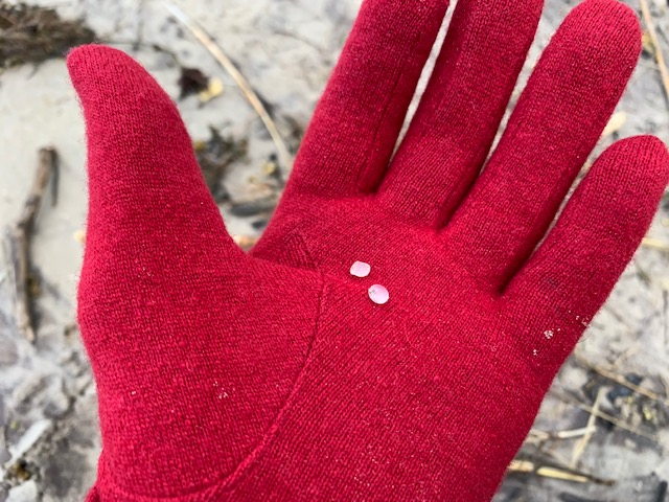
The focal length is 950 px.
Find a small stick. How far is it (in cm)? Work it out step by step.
Location: (24, 242)
Edge pixels: (26, 338), (41, 150)
Size in the image = √((41 - 26)² + (338 - 150)²) = 189 px
Actual size ≈ 8.5 cm
Depth = focal length · actual size / size in the image = 950 · 8.5 / 189 = 42.7 cm
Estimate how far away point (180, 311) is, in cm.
32.9
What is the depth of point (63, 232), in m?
0.434
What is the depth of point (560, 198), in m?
0.382
